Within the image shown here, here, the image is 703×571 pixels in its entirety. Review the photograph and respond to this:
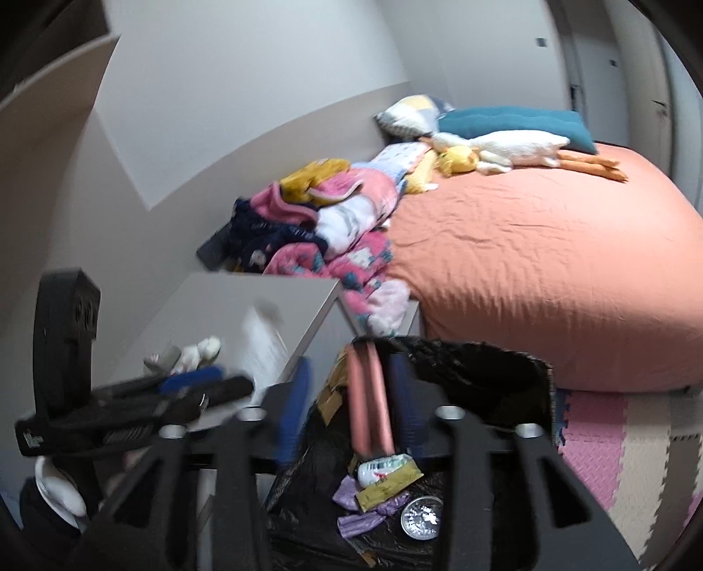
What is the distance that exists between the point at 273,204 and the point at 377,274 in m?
0.345

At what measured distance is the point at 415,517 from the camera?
33.6 centimetres

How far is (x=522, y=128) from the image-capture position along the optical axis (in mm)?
1081

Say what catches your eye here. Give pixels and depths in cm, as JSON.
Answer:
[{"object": "salmon-pink box", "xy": [369, 395], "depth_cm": 10.0}]

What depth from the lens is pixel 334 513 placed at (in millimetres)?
373

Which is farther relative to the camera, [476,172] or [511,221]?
[476,172]

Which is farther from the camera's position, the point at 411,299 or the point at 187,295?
the point at 411,299

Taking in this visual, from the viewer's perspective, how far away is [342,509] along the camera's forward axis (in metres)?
0.384

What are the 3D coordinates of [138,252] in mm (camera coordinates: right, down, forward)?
(-527, -106, 504)

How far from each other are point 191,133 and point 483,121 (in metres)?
1.557

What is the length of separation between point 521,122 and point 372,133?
0.923 meters

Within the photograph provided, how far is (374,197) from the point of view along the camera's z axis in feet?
2.838

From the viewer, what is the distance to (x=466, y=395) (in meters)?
0.376

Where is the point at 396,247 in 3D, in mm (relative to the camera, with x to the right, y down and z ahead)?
(145, -157, 869)

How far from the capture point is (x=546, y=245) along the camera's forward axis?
663mm

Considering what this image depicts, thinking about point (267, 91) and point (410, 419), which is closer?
point (410, 419)

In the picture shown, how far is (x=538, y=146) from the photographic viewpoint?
92.6 cm

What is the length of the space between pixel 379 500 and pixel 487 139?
1521mm
